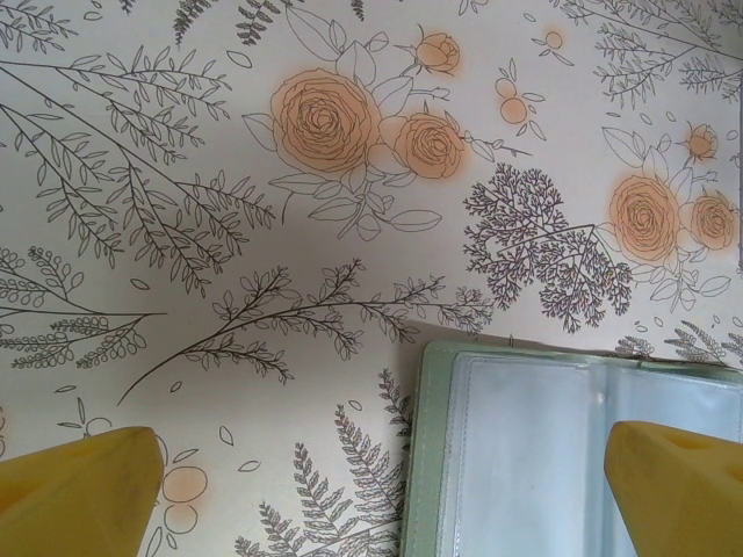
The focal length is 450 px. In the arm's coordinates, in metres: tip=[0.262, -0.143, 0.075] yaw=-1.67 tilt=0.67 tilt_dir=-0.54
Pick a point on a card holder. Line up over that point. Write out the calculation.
Card holder: at (523, 492)
Where the gripper would land: (325, 406)
Error right in the image ≈ 0.071 m
Error up in the image ≈ -0.033 m
Image right, in the arm's axes = (cos(yaw), sin(yaw)) = (cos(-1.67), sin(-1.67)) = (-0.099, -0.995)
Image up, in the arm's axes = (-sin(yaw), cos(yaw)) = (0.995, -0.099)
Move = error right · image right + error up · image up = 0.071 · (-0.099, -0.995) + (-0.033) · (0.995, -0.099) = (-0.040, -0.067) m
Goal = tip + move = (0.262, -0.143) + (-0.040, -0.067) = (0.222, -0.210) m
Distance to move = √((-0.040)² + (-0.067)²) = 0.078 m
Lined up to begin with (within 0.02 m)? 0.078 ≥ 0.02, so no
